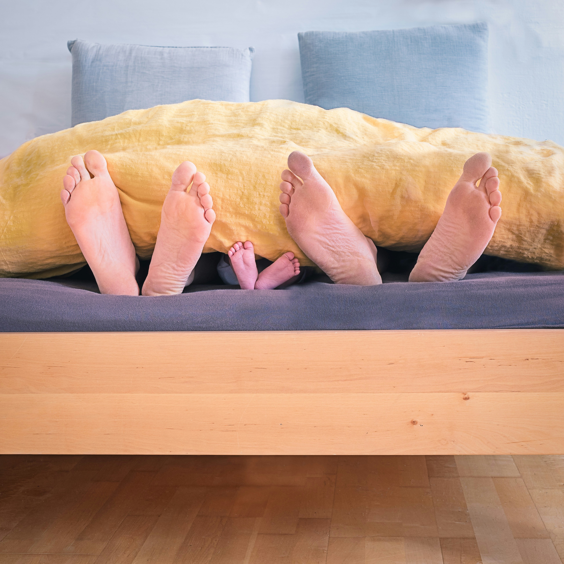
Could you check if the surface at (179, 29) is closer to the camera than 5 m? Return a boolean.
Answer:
True
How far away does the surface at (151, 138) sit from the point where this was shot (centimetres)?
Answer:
Around 169.9 cm
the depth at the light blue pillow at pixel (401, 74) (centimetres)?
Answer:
Around 245.6 cm
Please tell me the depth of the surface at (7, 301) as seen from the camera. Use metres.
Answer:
Around 1.453 m
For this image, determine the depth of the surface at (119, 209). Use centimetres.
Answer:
Around 157.7 cm
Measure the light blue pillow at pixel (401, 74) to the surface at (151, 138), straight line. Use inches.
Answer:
Around 41.8 in
